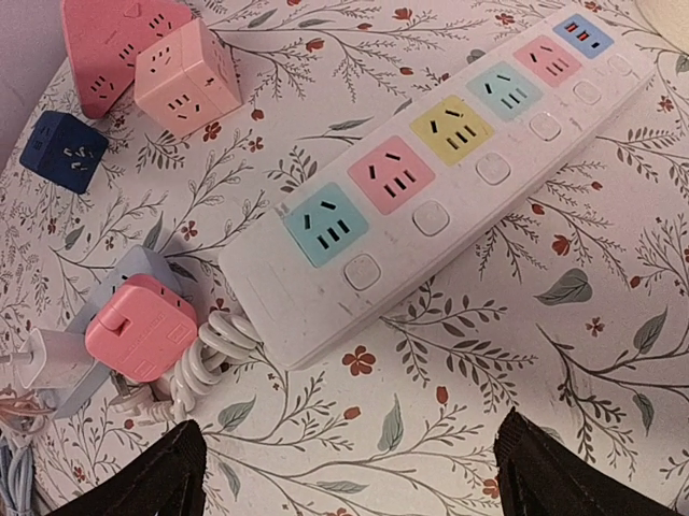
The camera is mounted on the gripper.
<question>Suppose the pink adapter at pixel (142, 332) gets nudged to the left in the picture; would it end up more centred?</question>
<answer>No.</answer>
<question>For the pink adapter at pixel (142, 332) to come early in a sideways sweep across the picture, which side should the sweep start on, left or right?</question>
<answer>Left.</answer>
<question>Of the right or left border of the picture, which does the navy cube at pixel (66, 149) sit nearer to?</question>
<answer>Left.</answer>
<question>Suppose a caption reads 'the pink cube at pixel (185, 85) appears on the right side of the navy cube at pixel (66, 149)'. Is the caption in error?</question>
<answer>No.</answer>
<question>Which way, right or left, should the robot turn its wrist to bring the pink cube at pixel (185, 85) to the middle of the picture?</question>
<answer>Left.</answer>
